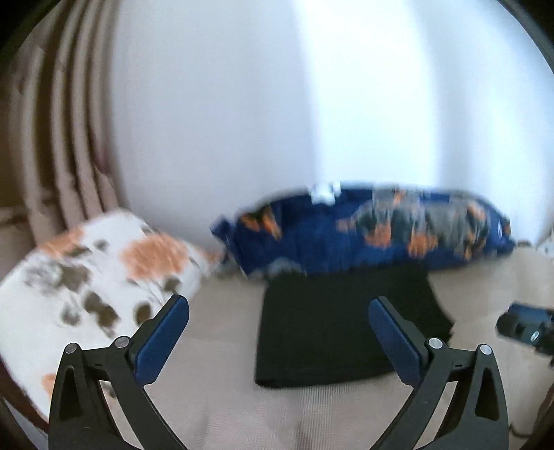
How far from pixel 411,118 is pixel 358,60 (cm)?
approximately 20.2 centimeters
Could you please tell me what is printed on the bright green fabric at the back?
The fabric at the back is actually dark blue rather than bright green, and it has a floral print in orange and muted tones.
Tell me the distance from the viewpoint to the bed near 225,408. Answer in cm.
approximately 20.4 centimeters
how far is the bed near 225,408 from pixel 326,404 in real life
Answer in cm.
approximately 13.2 centimeters
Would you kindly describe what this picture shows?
A gripper's two dark-padded fingers face a pale, bed-like surface holding a dark folded cloth, with blue floral fabric behind it, white floral fabric to the left, and a pale wall and curtain in the background.
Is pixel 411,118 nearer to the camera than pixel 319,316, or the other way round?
pixel 319,316
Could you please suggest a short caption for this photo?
Dark folded cloth between gripper fingers
